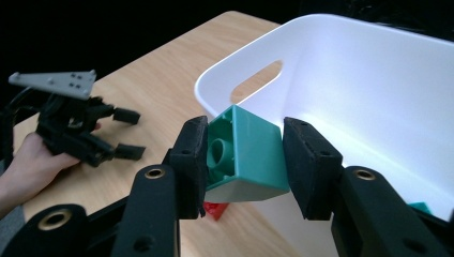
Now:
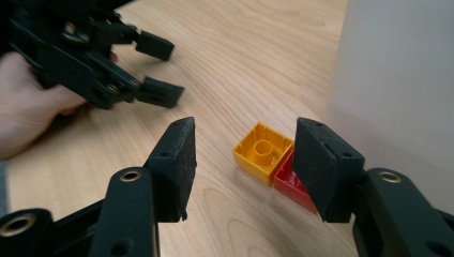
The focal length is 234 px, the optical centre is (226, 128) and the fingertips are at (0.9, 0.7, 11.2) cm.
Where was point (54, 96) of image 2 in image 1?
[60, 160]
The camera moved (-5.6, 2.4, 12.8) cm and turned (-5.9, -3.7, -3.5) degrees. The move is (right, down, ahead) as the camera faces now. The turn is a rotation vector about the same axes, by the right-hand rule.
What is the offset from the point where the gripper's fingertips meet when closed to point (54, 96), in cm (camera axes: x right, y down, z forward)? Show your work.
In image 1: (60, 160)
Lens distortion: small
Without the rotation = (60, 160) rotated by (5.9, 3.7, 3.5) degrees = (82, 126)
Shift in y = 126 - 96 = 30 px
Pixels from centre = 126 - 128 = -2 px
Depth = (focal length × move down - pixels from centre × move ahead) / shift = (234 × 2.4 - (-2) × 12.8) / 30 = (561.6 - (-25.6)) / 30 = 587.2 / 30 = 19.6 cm
Right of the camera ≈ -14.6 cm
Down from the camera ≈ -2.7 cm
Offset = (right, down, depth) - fingertips = (-14.6, -2.7, 19.6) - (0.9, 0.7, 11.2) = (-15.5, -3.4, 8.4) cm
Would the fingertips close on that exact spot? no
